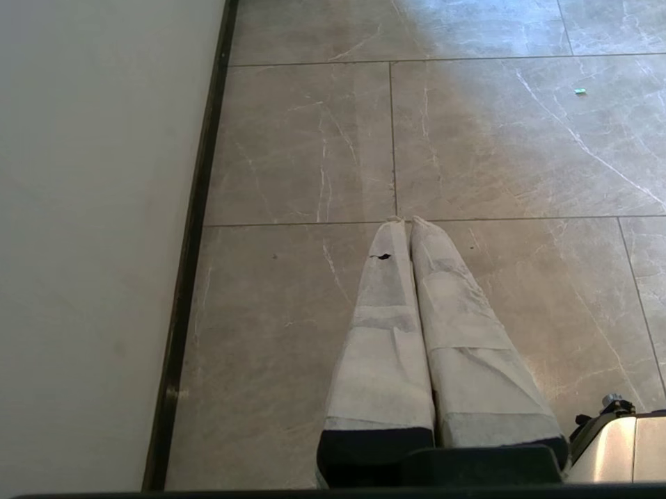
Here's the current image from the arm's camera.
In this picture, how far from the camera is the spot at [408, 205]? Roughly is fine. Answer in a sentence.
Measured from the camera, the spot at [408, 205] is 84cm away.
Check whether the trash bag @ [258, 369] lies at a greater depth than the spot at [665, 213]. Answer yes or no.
I'd need a view that shows the trash bag, and this one doesn't.
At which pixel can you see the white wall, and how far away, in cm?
[60, 242], 51cm
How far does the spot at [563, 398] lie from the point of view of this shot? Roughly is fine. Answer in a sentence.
Measured from the camera, the spot at [563, 398] is 67cm away.
